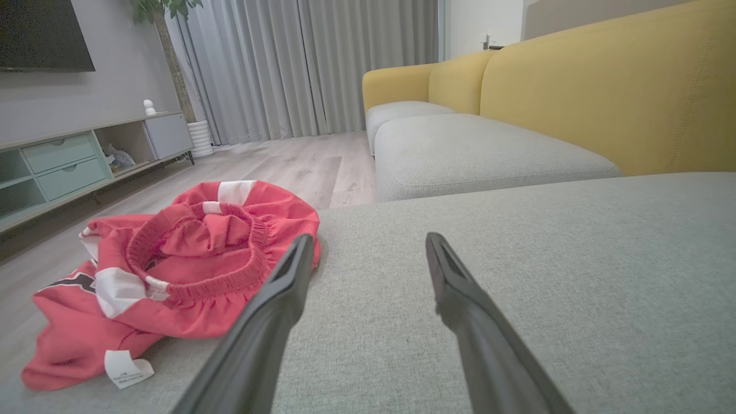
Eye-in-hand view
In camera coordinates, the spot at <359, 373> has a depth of 7.3 in.
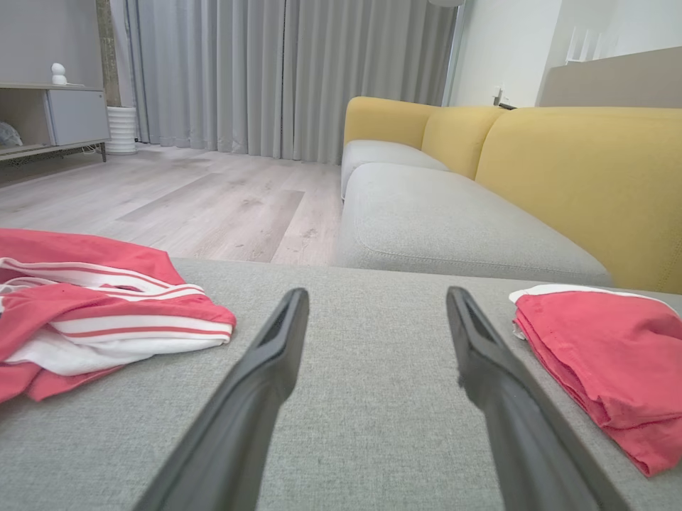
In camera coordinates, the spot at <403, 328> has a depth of 12.4 in.
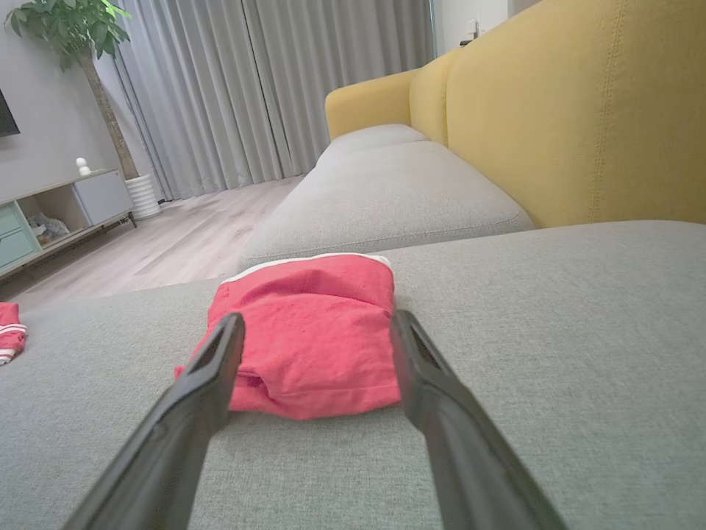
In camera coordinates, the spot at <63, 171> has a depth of 103.6 in.
